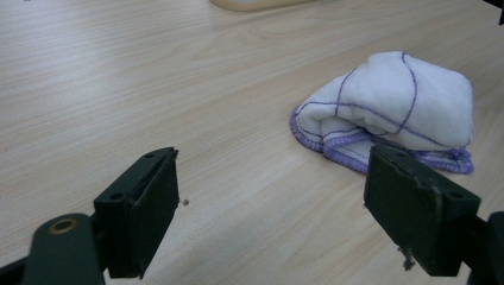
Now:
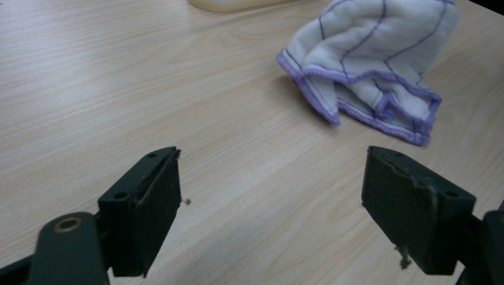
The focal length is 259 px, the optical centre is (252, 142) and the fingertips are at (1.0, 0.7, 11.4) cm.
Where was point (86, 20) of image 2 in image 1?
[111, 16]
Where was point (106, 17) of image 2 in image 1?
[129, 14]
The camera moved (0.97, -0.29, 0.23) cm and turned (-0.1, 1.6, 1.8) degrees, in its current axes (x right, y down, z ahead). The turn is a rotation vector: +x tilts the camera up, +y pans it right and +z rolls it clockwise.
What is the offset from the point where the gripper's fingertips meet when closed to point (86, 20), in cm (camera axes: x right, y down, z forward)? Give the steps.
In image 1: (111, 16)
Lens distortion: small, but there's too little parallax to triangulate reliably
Depth ≈ 23.9 cm
Right of the camera ≈ -15.5 cm
Down from the camera ≈ -11.4 cm
Offset = (right, down, depth) − fingertips = (-15.5, -11.4, 23.9) − (1.0, 0.7, 11.4) = (-16.5, -12.1, 12.5) cm
Between the fingers? no
